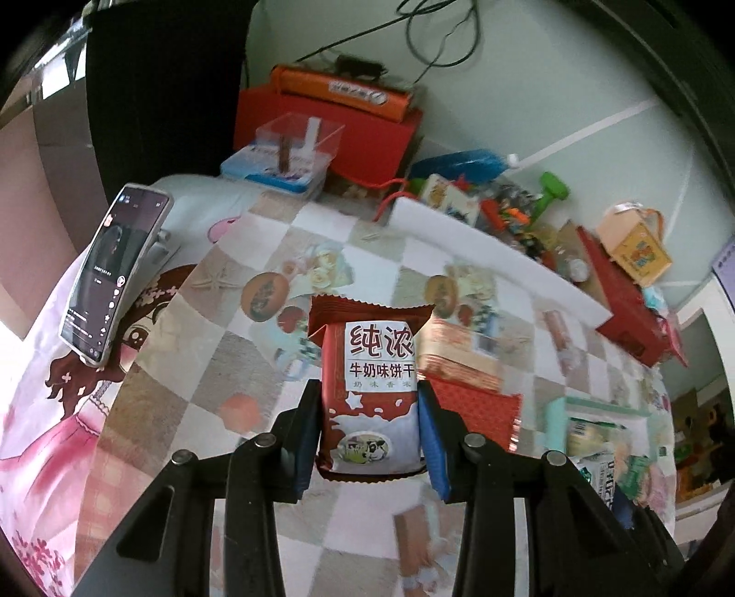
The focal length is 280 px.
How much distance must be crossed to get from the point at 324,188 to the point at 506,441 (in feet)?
1.508

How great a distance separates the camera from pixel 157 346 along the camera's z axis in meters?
0.164

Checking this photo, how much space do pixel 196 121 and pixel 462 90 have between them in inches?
19.45

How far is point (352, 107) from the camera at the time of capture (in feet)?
1.157

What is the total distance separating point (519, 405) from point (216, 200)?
15.82 inches

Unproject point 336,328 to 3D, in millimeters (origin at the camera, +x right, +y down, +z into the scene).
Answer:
(-12, 5, 114)

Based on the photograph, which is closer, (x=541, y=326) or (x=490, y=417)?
(x=490, y=417)

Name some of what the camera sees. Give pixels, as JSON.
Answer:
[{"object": "phone", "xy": [115, 271]}, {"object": "clear box", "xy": [285, 152]}]

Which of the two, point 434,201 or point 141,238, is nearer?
point 141,238

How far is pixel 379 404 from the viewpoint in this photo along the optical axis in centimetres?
10.2

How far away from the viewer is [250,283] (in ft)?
0.792

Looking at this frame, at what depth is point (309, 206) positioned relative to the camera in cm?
30.7

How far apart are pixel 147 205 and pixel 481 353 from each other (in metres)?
0.330

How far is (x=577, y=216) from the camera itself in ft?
1.722

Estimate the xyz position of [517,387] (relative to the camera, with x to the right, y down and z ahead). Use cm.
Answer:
(16.1, 7.7, 26.3)

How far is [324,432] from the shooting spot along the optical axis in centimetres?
9.5

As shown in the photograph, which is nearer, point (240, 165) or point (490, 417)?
point (490, 417)

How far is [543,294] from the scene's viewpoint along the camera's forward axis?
0.362 metres
